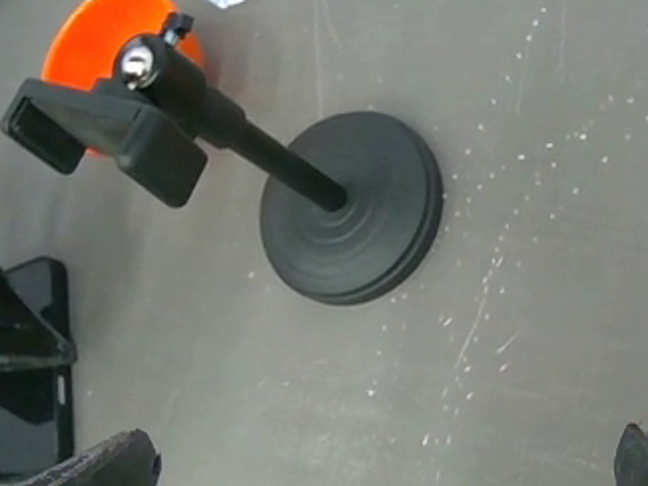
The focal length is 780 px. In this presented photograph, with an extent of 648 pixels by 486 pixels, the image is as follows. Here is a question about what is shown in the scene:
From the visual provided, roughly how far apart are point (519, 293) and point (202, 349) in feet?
0.662

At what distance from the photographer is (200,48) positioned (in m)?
0.557

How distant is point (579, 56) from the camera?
412 millimetres

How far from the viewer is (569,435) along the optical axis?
358mm

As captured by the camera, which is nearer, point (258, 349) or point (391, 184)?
point (391, 184)

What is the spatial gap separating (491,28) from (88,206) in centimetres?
30.2

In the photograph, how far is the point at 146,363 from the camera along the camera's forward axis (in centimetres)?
50.6

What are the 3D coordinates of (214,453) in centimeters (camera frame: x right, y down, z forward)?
(-6.5, 12.5, 46.1)

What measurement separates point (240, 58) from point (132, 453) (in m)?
0.428

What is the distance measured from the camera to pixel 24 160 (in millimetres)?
620

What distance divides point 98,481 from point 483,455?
0.944 feet

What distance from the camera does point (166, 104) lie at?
318mm

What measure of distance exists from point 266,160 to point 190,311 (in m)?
0.159

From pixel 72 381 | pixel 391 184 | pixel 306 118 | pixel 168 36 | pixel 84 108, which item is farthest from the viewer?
pixel 72 381

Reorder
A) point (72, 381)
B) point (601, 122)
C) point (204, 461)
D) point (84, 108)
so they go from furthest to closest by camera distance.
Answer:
1. point (72, 381)
2. point (204, 461)
3. point (601, 122)
4. point (84, 108)

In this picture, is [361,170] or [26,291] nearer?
[361,170]

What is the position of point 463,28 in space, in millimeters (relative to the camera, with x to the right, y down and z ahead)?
(80, -121, 454)

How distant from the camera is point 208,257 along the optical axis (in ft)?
1.653

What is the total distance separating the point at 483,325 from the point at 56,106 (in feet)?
0.727

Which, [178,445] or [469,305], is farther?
[178,445]

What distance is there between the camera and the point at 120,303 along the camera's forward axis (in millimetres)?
531

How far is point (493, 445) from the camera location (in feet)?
1.234

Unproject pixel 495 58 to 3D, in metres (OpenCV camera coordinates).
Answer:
(0.095, -0.101, 0.438)
